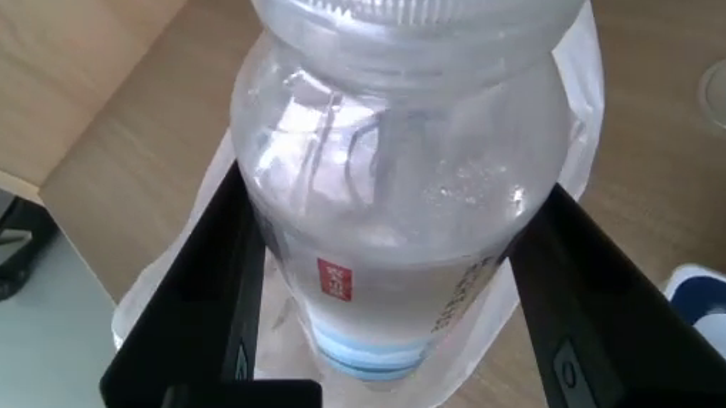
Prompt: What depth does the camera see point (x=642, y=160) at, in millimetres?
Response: 314 millimetres

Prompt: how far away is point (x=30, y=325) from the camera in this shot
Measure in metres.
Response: 1.529 metres

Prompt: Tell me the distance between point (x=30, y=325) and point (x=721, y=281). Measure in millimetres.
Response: 1878 millimetres

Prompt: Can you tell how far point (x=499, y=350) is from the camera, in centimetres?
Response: 29.8 centimetres

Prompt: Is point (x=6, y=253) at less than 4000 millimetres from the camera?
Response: yes

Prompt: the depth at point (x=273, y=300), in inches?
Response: 13.9 inches

